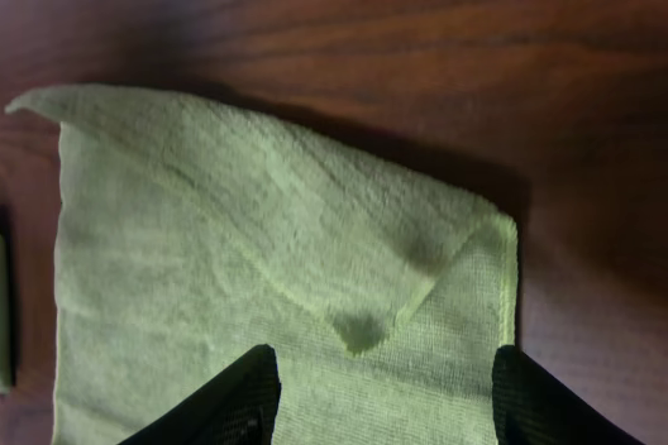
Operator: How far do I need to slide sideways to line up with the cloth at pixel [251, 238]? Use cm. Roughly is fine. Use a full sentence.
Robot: The off-center distance of the cloth at pixel [251, 238] from the gripper centerline is 6 cm to the left.
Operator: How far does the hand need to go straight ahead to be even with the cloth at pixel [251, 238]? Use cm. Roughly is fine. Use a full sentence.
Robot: The approach depth from the fingertips to the cloth at pixel [251, 238] is about 9 cm.
